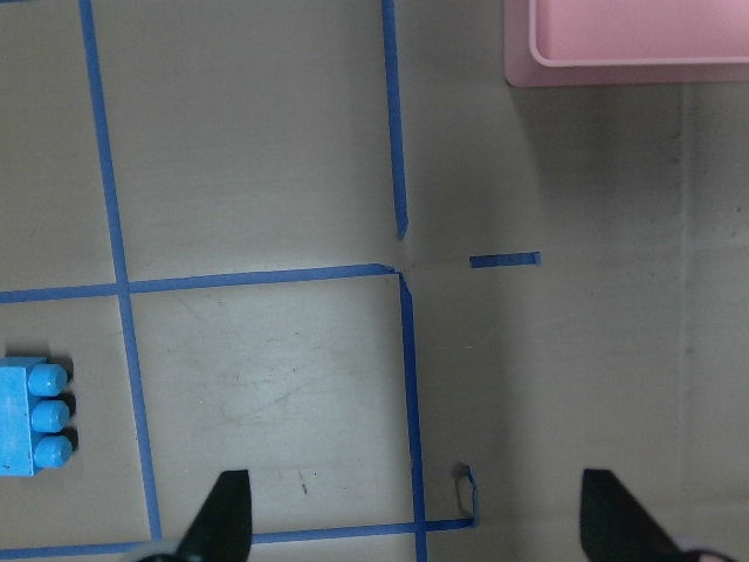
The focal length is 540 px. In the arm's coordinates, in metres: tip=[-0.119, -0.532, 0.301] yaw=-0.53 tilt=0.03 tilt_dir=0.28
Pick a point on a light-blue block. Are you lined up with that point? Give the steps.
Light-blue block: at (32, 417)
Where the gripper would land: (388, 316)
Gap right in the picture ≈ -0.298 m
Gap up in the picture ≈ -0.075 m
Picture right, in the arm's axes = (cos(yaw), sin(yaw)) = (cos(-0.53), sin(-0.53)) = (0.863, -0.506)
Picture up, in the arm's axes = (-sin(yaw), cos(yaw)) = (0.506, 0.863)
Move = gap right · picture right + gap up · picture up = -0.298 · (0.863, -0.506) + (-0.075) · (0.506, 0.863) = (-0.295, 0.086) m
Goal = tip + move = (-0.119, -0.532) + (-0.295, 0.086) = (-0.414, -0.446) m
Length of the move = √((-0.295)² + 0.086²) = 0.307 m
Lined up (within 0.02 m)? 0.307 ≥ 0.02, so no
